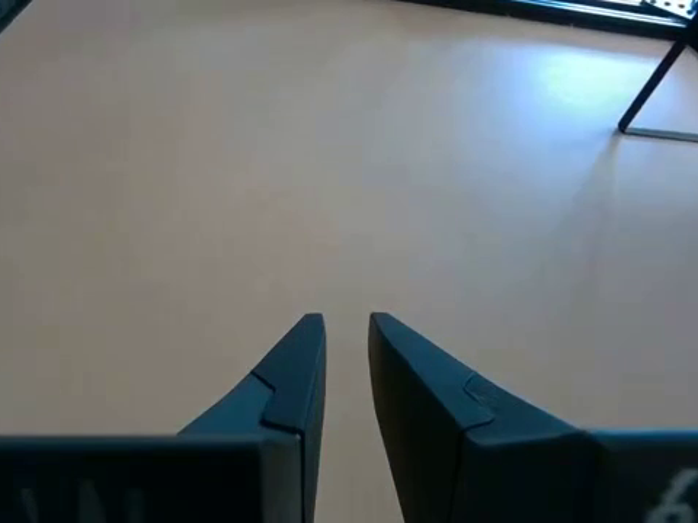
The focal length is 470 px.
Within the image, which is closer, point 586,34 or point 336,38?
point 336,38

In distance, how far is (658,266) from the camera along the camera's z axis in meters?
0.31

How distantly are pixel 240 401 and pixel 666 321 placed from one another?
0.29m

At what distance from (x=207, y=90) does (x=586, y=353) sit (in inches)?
11.93

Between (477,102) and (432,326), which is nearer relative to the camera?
(432,326)

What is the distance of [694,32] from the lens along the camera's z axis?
1.224 feet

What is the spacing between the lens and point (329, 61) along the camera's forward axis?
16.20 inches

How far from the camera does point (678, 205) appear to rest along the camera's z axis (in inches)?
14.20

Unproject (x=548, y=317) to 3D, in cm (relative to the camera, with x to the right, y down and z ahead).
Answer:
(10.8, 3.0, 26.5)

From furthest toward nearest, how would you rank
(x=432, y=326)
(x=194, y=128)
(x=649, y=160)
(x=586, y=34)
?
(x=586, y=34) → (x=649, y=160) → (x=194, y=128) → (x=432, y=326)

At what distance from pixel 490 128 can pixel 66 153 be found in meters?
0.31

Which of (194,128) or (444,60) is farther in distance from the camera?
(444,60)

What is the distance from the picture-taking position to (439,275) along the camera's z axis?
10.60 inches

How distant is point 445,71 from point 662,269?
9.60 inches

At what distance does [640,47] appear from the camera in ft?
1.81

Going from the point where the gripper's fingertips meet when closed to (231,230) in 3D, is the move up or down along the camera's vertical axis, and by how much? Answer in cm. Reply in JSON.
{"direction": "up", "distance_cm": 3.6}

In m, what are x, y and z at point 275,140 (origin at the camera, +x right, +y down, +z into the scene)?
(-0.051, -0.083, 0.321)

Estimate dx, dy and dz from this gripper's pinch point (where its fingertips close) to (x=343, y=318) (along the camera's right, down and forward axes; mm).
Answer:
(-5, 10, 127)

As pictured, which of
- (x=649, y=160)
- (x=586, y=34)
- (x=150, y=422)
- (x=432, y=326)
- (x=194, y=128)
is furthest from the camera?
(x=586, y=34)

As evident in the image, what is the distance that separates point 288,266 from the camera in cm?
25.1

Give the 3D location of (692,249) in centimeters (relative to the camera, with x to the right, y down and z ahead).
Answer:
(22.7, -0.8, 32.9)

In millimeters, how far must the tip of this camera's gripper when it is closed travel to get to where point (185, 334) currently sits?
132

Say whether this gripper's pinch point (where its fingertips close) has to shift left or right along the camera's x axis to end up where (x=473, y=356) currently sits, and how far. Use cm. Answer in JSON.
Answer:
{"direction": "right", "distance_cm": 5.9}

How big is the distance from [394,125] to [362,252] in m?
0.14

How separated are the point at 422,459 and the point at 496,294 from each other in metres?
0.21

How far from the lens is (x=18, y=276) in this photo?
21.6 centimetres

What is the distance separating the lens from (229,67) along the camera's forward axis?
0.37 meters
